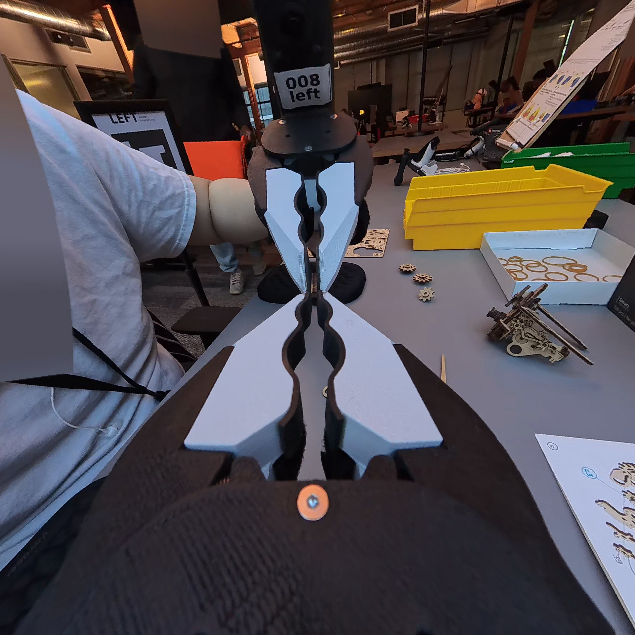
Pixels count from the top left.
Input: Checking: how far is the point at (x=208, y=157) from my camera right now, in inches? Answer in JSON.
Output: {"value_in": 50.2}
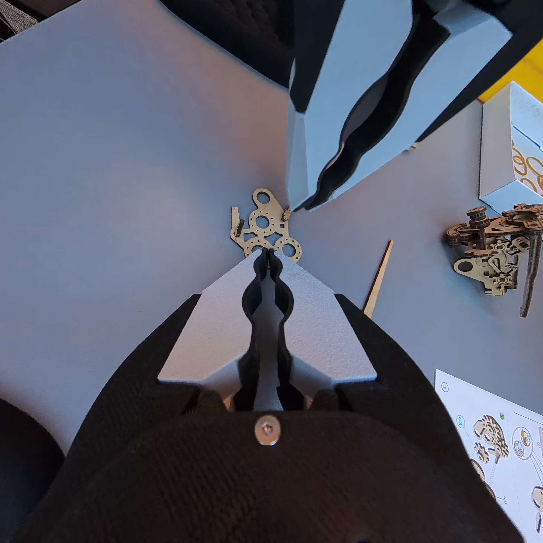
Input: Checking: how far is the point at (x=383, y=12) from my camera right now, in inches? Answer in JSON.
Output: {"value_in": 2.6}
